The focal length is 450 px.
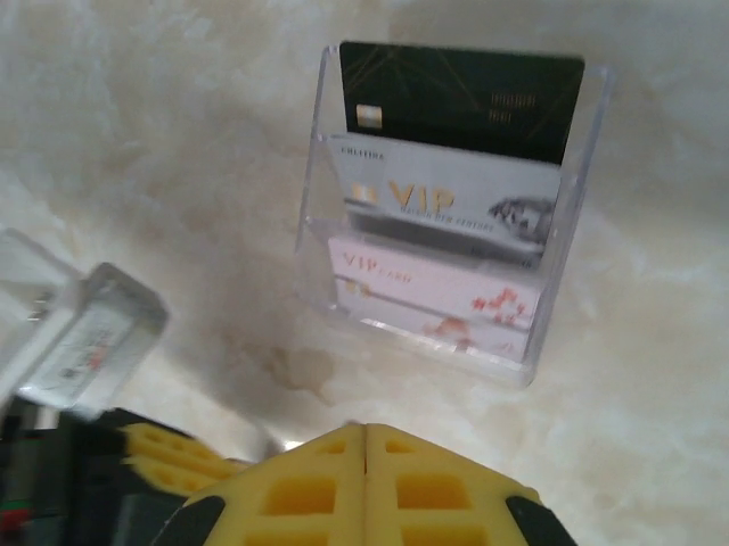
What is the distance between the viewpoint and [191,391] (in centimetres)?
27.4

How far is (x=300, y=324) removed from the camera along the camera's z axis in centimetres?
24.6

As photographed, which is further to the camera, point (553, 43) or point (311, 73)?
point (311, 73)

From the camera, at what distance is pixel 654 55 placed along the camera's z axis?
0.18 meters

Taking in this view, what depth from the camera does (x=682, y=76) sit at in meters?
0.18

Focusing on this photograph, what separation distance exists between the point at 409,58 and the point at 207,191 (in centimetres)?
16.1

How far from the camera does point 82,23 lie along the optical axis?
1.037 feet

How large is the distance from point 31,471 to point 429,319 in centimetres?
15.2

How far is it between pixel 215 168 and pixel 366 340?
13.9cm

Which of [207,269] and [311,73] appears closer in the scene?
[311,73]

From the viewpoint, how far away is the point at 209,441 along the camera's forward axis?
269mm

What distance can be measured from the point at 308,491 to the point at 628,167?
18.6 cm

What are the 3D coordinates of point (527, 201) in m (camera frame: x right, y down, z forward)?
(0.057, -0.026, 0.155)

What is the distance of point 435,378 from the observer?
8.58 inches

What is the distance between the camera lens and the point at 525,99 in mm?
149

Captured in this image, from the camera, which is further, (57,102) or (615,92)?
(57,102)

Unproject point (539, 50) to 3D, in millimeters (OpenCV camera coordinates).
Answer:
(79, -104, 202)
